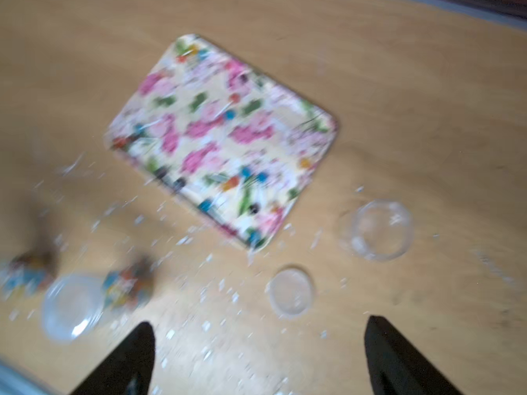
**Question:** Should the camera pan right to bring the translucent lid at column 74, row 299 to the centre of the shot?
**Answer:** No.

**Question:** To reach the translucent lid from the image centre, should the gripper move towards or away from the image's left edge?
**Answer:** Towards.

